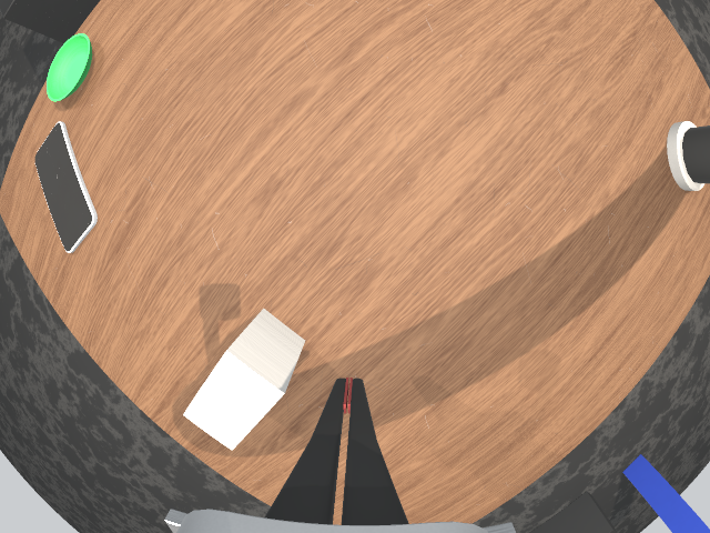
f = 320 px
The spot at pixel x=180, y=157 has a depth from the camera of 10 inches.
Measured point to point, the spot at pixel x=560, y=79 and the phone seen at x=64, y=189 are 21 inches apart.
The estimated depth of the bowl seen at x=69, y=68 from the camera is 9 inches.
In this photo, of the phone seen at x=64, y=189 and the box seen at x=246, y=380, the more distant one is the phone.
